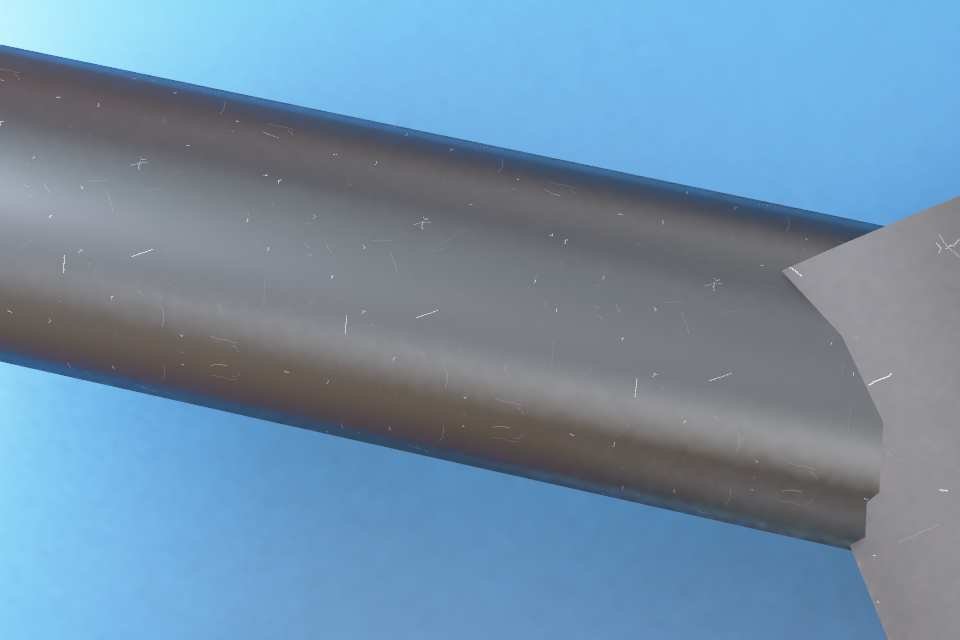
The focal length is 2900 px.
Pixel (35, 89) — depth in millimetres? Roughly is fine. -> 593
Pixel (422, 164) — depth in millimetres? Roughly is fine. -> 583
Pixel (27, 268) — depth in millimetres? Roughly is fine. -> 584
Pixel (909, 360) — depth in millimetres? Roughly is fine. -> 550
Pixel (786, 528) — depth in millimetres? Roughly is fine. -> 582
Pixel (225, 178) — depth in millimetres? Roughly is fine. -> 579
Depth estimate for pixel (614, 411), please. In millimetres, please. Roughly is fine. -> 567
